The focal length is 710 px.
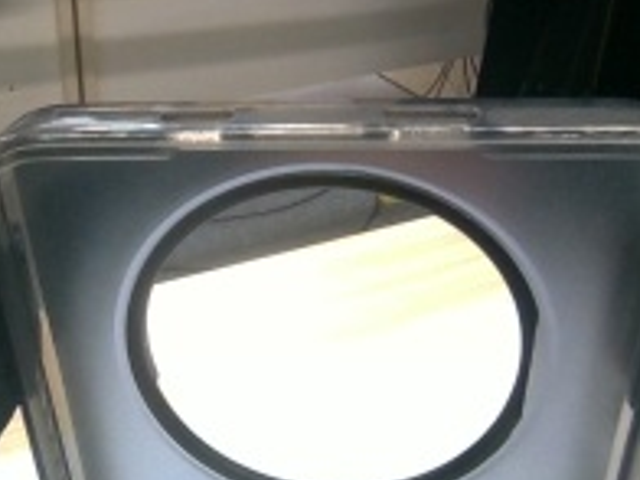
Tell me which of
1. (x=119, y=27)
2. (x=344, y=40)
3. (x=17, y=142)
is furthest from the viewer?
(x=344, y=40)

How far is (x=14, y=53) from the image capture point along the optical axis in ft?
4.067

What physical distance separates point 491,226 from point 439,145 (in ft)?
0.036

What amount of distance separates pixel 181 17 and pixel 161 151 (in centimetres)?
145.5

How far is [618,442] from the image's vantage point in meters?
0.087

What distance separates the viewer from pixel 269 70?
1631 mm

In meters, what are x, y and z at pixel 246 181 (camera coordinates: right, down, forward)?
(-0.008, -0.006, 0.073)

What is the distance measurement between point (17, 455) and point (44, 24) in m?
1.166

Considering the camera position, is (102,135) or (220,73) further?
(220,73)

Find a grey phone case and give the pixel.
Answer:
(341, 295)

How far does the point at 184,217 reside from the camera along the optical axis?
0.075 meters

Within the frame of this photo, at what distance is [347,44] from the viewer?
1.726 metres

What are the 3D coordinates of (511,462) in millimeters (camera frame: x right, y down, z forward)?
(23, 27, 89)

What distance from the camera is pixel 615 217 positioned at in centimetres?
7.6

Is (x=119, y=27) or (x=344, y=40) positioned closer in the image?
(x=119, y=27)

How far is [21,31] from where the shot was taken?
1228 millimetres

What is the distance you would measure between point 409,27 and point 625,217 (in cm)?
182.9

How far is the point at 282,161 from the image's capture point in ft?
0.238
